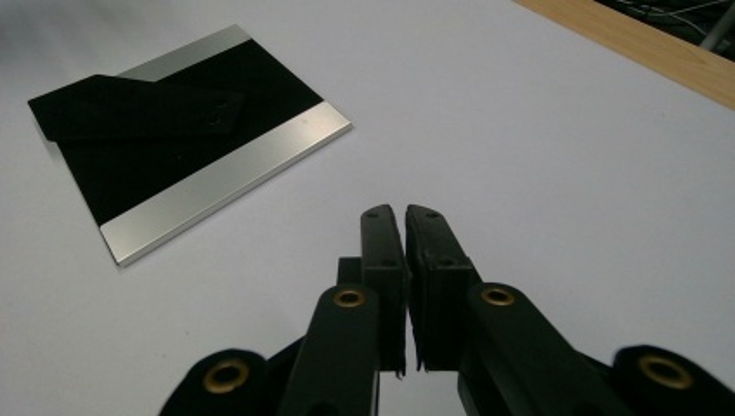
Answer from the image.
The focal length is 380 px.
What's the distance to point <472, 125> from the camera position? [centimeters]
25.0
What's the distance to point <505, 250> from the camera position? [centimeters]
20.0
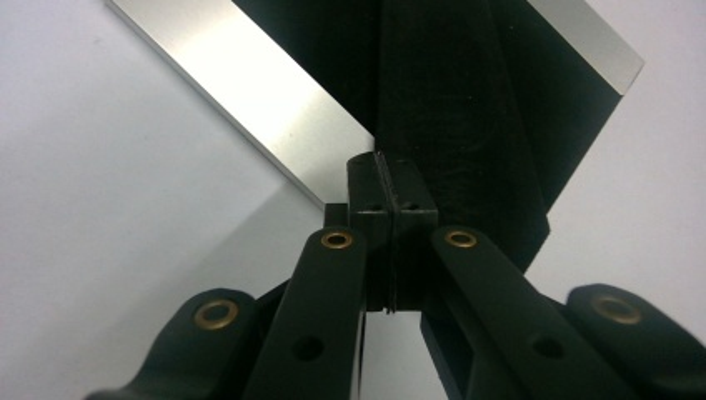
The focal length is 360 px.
What's the distance to point <556, 202> from the camera position? [centimeters]
14.6
What's the distance to point <89, 69> from the camera position? [centimeters]
10.9
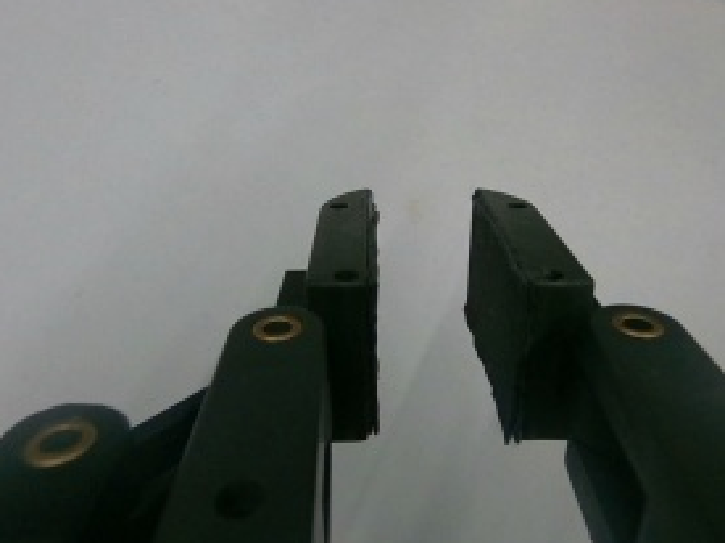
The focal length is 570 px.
What's the distance to point <388, 378> from the camera position? [centimeters]
13.8
What's the distance to point <98, 88> from the camera position? [centimeters]
17.7
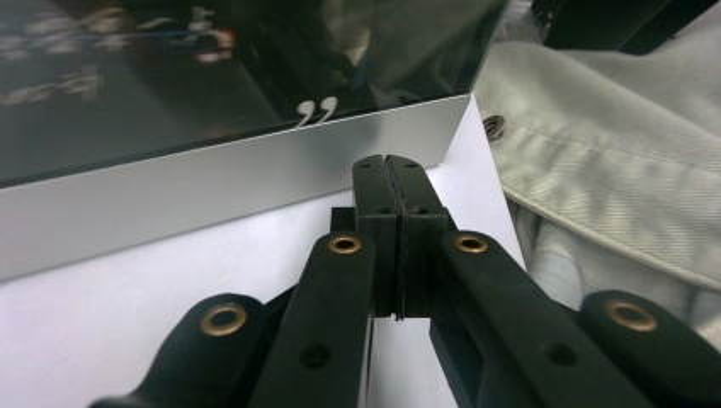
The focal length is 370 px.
What's the distance to point <527, 218> from the camera position? [centimeters]
17.2
What's the distance to point <504, 145> from the camera position? [centimeters]
18.7
